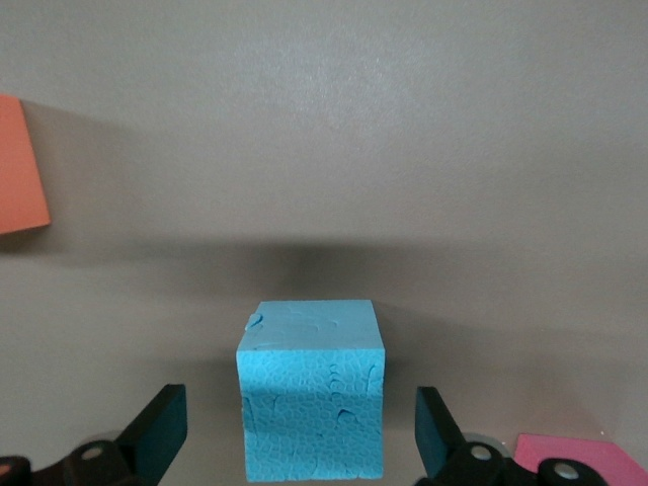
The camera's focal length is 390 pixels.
### Required end-effector translation to the block seen at (309, 354)? I need it in millimeters.
It's 4 mm to the right, 22 mm up and 13 mm back.

